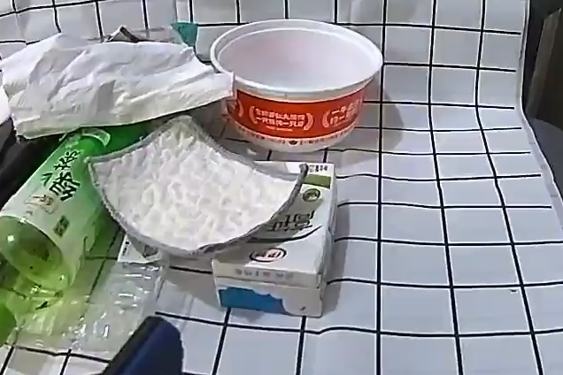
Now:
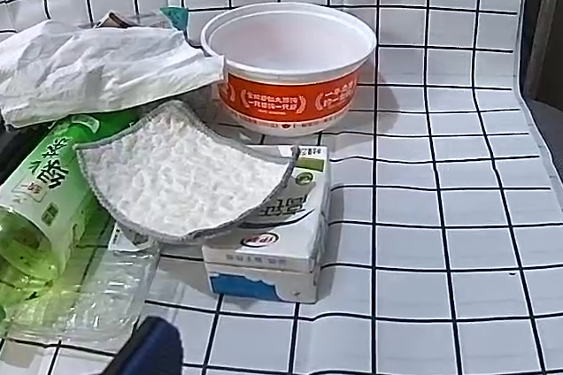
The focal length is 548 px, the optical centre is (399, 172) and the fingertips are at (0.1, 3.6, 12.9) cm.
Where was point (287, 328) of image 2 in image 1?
[293, 341]
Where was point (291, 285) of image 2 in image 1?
[298, 299]
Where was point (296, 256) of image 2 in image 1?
[304, 272]
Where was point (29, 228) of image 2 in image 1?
[40, 239]
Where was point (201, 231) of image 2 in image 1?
[211, 246]
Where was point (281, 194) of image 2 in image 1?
[289, 210]
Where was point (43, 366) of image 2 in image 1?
[53, 374]
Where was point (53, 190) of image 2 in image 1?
[65, 202]
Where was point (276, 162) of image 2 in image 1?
[284, 178]
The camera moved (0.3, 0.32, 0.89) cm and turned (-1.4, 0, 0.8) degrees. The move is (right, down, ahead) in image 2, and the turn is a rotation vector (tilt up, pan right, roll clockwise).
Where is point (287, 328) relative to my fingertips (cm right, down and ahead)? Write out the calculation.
In image 1: (293, 341)
Lens distortion: small
With the camera's turn undone = (293, 341) rotated by (1.4, 0, -0.8) degrees = (296, 328)
Disparity in x = 296 - 287 = 9 px, too small to triangulate
Depth by eye ~ 30.0 cm
Right of the camera ~ -6.4 cm
Down from the camera ~ 8.9 cm
Offset = (right, down, depth) - fingertips = (-6.4, 8.9, 30.0) - (0.1, 3.6, 12.9) = (-6.5, 5.3, 17.1) cm
Between the fingers? no
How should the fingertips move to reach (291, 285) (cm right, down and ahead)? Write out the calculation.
In image 1: (298, 299)
Lens distortion: small
With the camera's turn undone = (298, 299) rotated by (1.4, 0, -0.8) degrees = (300, 286)
Disparity in x = 300 - 291 = 9 px, too small to triangulate
Depth by eye ~ 30.6 cm
Right of the camera ~ -6.2 cm
Down from the camera ~ 6.5 cm
Offset = (right, down, depth) - fingertips = (-6.2, 6.5, 30.6) - (0.1, 3.6, 12.9) = (-6.3, 2.9, 17.7) cm
Between the fingers? no
